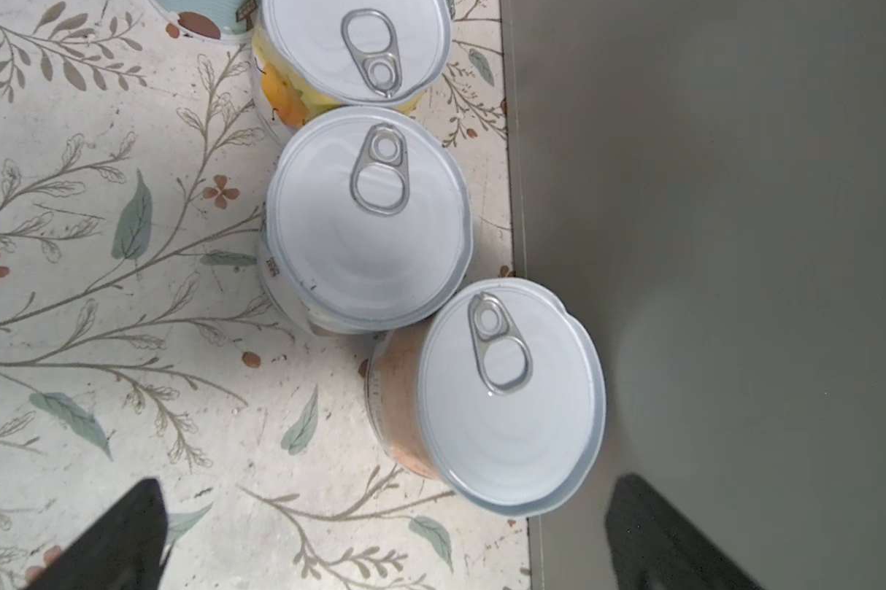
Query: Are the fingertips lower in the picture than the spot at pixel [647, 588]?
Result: no
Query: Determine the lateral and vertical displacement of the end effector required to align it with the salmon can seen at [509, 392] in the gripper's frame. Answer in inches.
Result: right by 1.8 in, down by 1.5 in
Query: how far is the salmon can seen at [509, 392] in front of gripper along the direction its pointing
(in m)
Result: around 0.067 m
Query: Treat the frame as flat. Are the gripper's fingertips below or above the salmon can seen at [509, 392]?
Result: below
